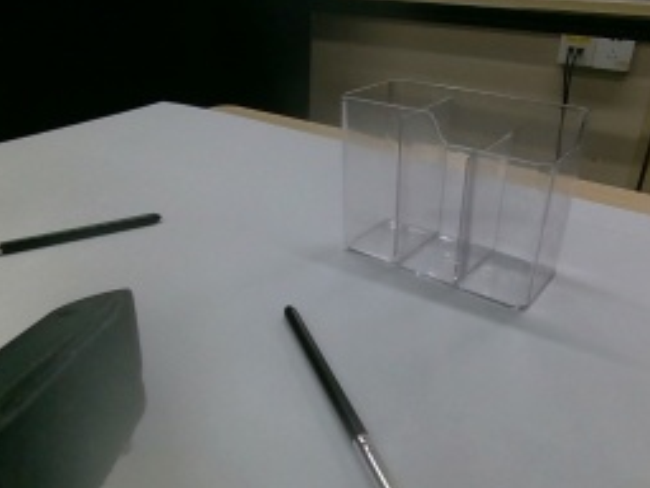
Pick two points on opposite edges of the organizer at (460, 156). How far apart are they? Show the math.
Actual size ≈ 11.5 cm
Edges: (438, 279), (468, 89)
Apparent size = sqrt((468 - 438)^2 + (279 - 89)^2) = 192 px
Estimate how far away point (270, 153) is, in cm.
53.1
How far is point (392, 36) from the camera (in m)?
1.59
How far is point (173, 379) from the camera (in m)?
0.26
